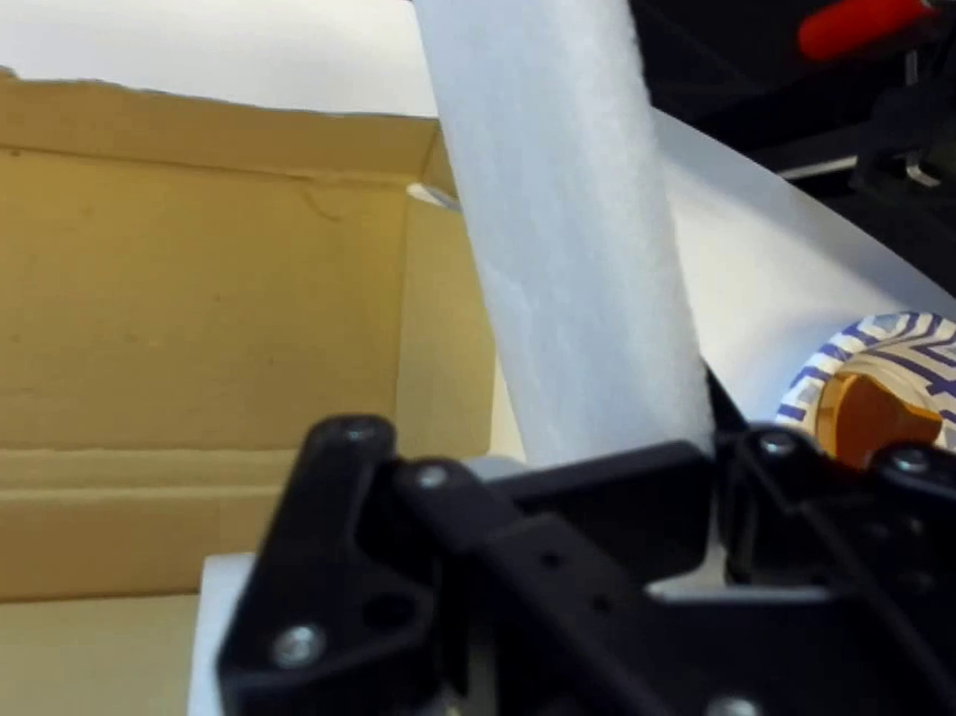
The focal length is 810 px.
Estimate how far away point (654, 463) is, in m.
0.125
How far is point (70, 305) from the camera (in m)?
0.297
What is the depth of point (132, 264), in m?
0.303
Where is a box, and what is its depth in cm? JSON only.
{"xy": [139, 275], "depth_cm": 30.4}
